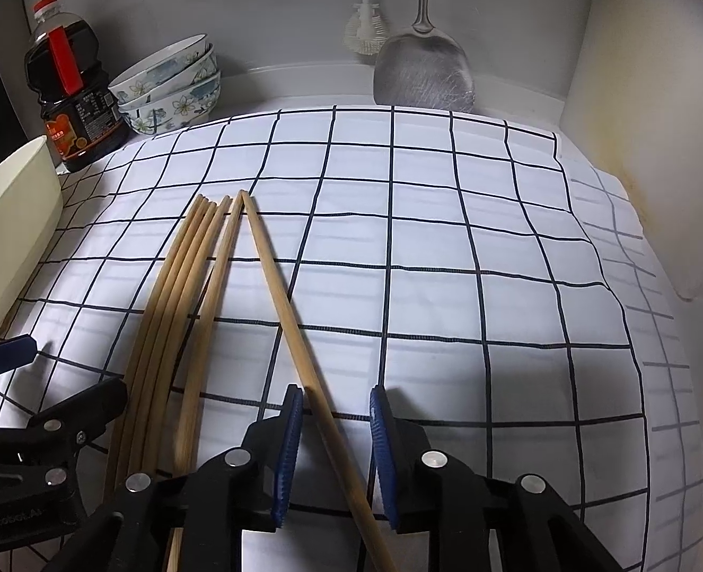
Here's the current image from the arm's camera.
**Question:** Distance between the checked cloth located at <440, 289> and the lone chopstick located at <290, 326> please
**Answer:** 74 mm

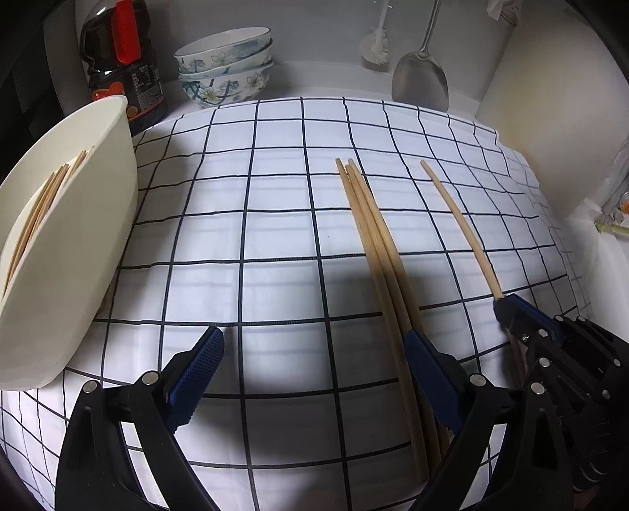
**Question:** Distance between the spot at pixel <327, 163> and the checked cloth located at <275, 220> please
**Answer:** 75 mm

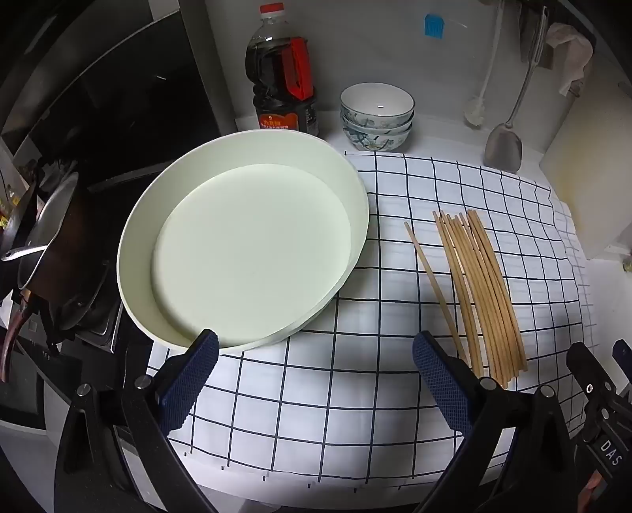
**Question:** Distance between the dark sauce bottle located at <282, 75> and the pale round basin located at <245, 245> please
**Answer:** 243 mm

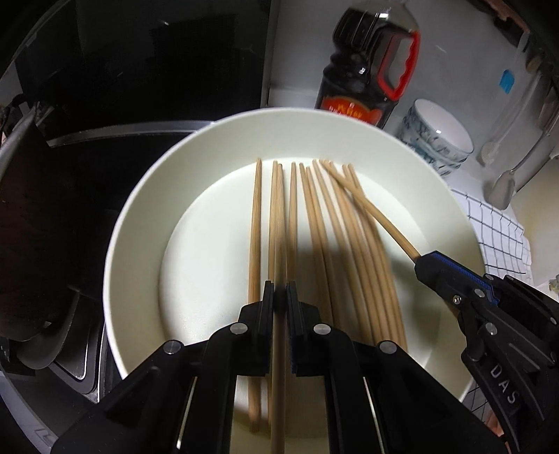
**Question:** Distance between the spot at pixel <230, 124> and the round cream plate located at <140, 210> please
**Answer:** 99 mm

